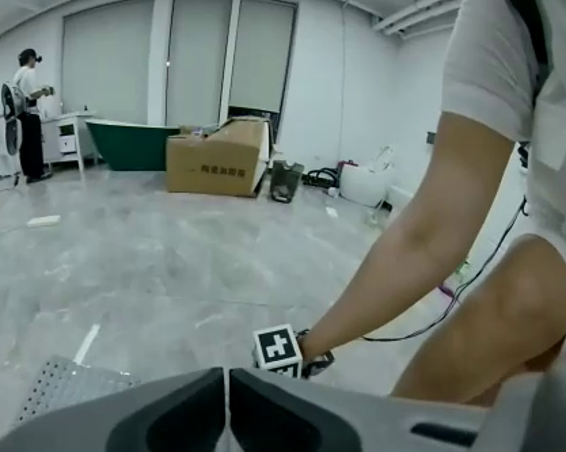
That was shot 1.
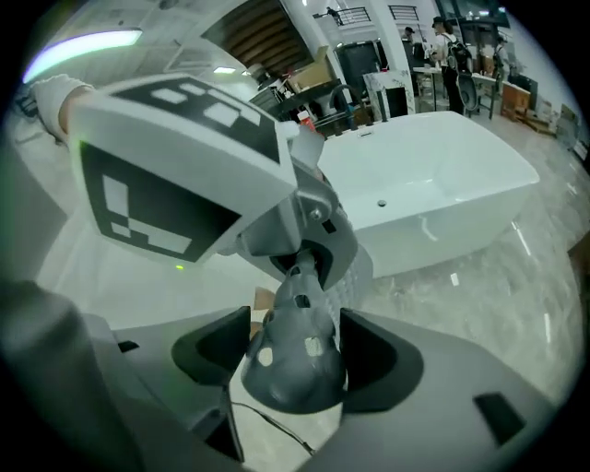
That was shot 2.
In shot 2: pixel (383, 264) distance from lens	62 centimetres
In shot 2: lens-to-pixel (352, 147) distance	71 centimetres
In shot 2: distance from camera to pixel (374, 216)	84 centimetres
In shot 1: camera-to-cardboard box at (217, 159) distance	159 centimetres
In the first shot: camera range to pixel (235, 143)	157 centimetres
